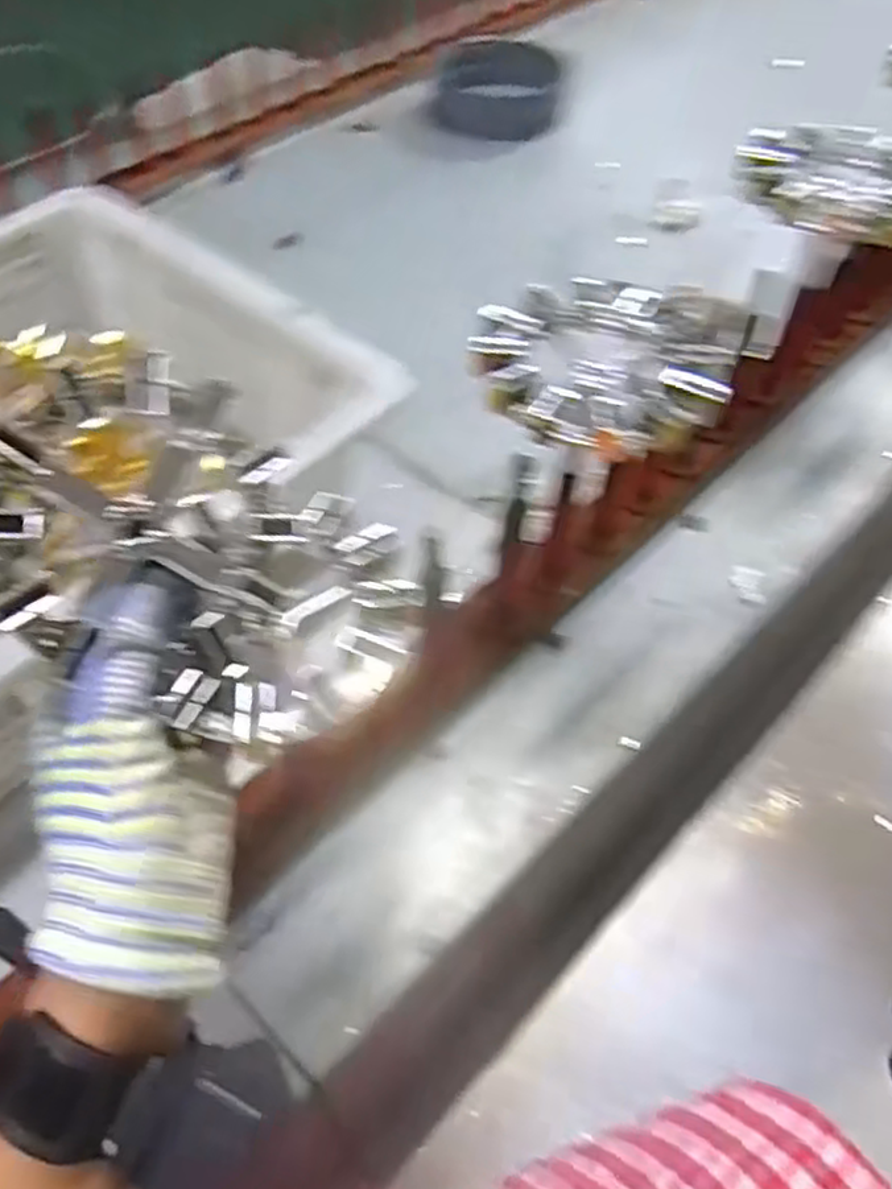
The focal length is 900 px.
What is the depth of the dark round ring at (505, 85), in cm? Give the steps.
Endpoints: (433, 90), (563, 90)
Actual span ≈ 15.1 cm
Span in pixels = 563 − 433 = 130 px
Depth = focal length × actual span ÷ span in pixels = 900 × 15.1 ÷ 130 = 104.5 cm
